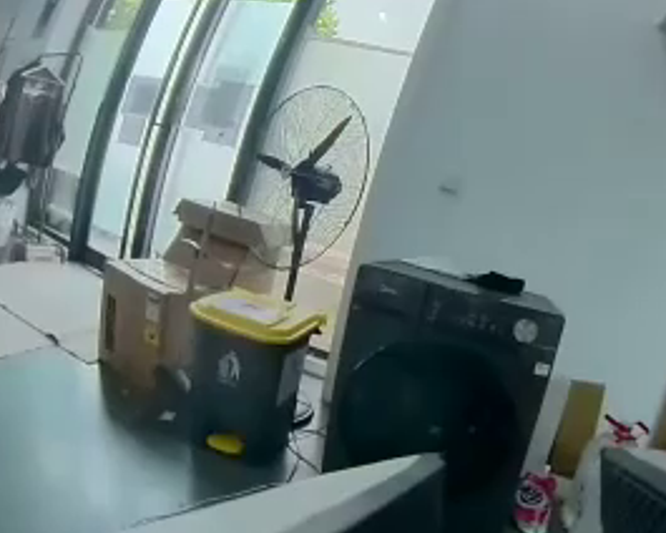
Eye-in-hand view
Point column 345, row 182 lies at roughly 1.863 m from the camera.
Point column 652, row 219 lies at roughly 1.290 m from the camera.
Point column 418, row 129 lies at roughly 1.779 m from the camera.
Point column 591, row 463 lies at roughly 1.088 m from the camera.
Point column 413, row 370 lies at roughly 0.992 m from the camera.
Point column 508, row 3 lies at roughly 1.565 m from the camera.
